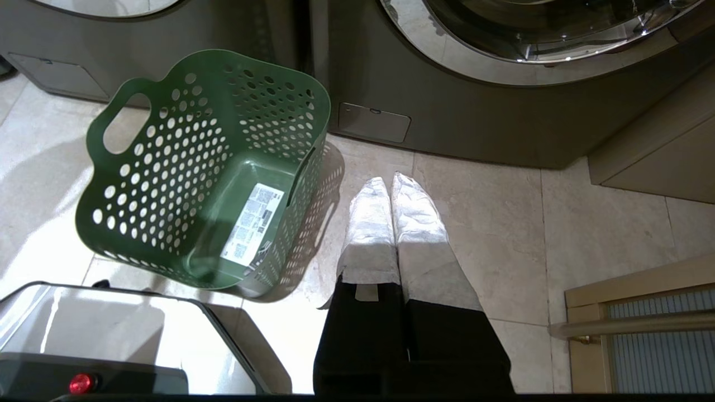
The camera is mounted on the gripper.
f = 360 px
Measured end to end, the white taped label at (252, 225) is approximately 19 cm.
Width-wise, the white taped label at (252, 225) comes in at 7 cm.
